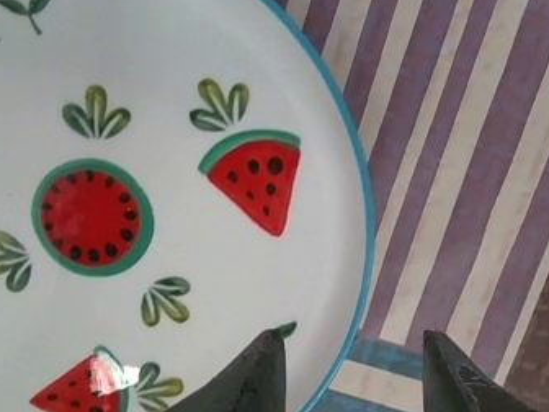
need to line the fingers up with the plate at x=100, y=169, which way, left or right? Confirmed: left.
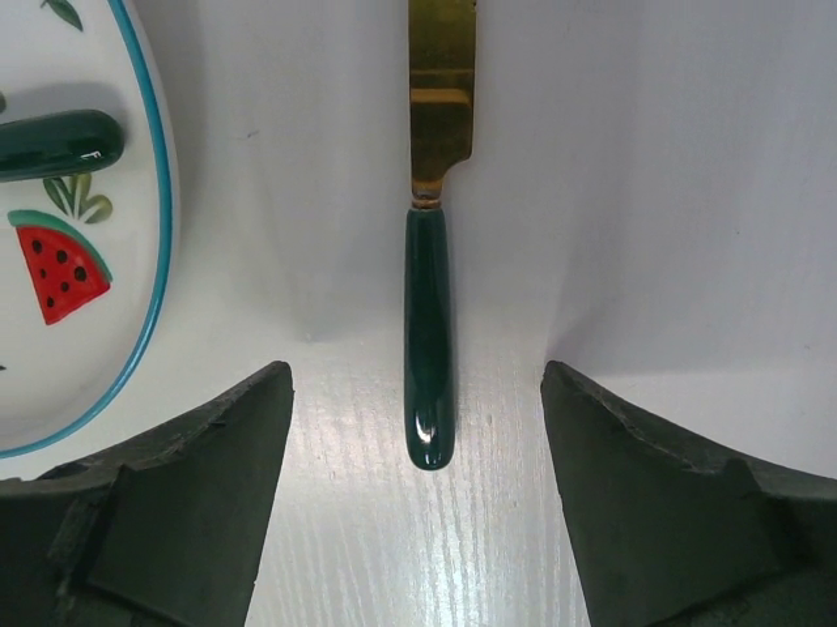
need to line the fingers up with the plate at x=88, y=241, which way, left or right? Confirmed: left.
